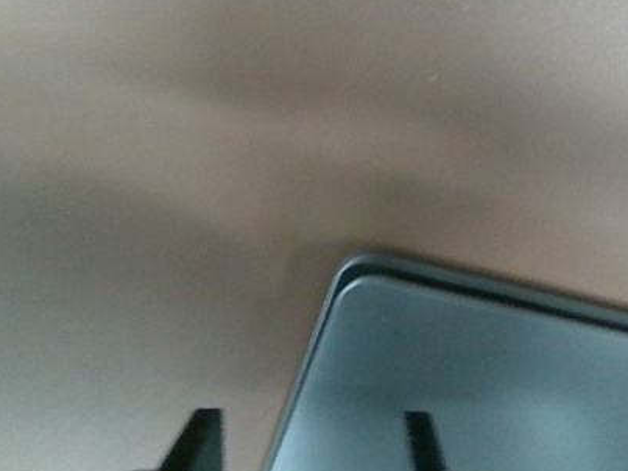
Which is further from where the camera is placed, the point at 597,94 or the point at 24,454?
the point at 24,454

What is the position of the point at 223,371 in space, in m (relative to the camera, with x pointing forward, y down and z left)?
(0.201, 0.044, 0.029)

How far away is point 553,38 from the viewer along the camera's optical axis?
0.144 metres

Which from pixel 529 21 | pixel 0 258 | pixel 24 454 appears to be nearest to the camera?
pixel 529 21

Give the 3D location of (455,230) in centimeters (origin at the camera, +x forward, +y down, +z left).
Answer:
(17.3, -0.2, -4.1)

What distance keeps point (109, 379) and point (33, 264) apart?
0.048 meters

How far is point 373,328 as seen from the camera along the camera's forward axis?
0.612 ft

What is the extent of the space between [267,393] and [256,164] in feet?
0.278

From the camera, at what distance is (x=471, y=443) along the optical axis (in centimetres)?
21.4

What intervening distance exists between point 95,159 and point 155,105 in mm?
23

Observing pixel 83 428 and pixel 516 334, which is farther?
pixel 83 428

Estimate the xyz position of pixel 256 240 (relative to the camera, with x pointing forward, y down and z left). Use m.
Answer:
(0.174, 0.001, 0.016)

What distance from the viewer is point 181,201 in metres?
0.168

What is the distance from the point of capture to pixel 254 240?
0.174 metres

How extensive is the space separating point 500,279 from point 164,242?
0.329 ft

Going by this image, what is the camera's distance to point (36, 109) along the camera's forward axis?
0.506 ft

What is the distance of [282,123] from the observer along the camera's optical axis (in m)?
0.156

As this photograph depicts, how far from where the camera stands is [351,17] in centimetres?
14.2

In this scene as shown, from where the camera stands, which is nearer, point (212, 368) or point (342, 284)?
point (342, 284)

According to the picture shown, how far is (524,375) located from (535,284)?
0.111 feet

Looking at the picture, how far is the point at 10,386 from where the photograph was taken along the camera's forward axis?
20.4 centimetres

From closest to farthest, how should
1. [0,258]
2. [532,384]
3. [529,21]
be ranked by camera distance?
[529,21], [0,258], [532,384]

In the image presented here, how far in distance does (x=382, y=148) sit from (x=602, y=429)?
135 mm
